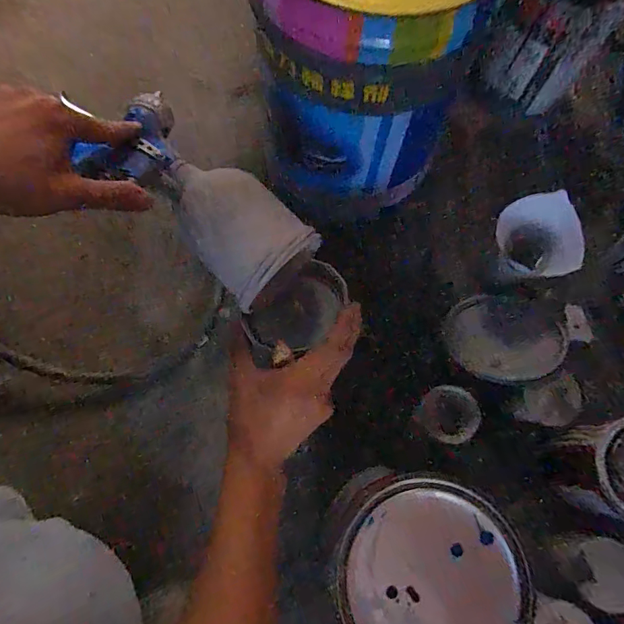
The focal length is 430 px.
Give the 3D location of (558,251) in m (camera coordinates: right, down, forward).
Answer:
(0.322, -0.079, 0.566)

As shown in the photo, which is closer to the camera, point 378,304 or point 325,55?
point 325,55

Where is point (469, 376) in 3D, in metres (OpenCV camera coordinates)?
(0.195, 0.080, 0.540)

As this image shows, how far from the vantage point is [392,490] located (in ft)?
1.235

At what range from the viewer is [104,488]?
36.4cm

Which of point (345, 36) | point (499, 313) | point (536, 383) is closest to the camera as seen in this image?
point (345, 36)

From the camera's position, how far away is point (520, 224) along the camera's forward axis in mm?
581

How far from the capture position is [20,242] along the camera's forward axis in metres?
0.330

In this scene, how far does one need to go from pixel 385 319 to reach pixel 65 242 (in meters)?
0.387

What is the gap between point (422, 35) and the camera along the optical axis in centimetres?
36.8

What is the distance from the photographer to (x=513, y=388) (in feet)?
1.741

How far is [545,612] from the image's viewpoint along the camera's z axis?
456 millimetres

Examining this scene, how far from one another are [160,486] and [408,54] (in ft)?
1.446

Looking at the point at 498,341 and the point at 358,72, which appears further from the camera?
the point at 498,341

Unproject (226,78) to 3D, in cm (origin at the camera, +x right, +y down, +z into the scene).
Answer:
(-8.8, -23.9, 44.1)

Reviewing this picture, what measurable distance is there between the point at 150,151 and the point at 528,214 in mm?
472

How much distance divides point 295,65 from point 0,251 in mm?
307

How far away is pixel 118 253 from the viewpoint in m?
0.365

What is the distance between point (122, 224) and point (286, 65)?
0.222m

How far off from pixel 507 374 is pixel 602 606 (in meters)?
0.252

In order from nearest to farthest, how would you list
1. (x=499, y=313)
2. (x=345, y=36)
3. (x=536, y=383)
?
(x=345, y=36)
(x=536, y=383)
(x=499, y=313)

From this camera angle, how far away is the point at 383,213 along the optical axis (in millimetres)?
601
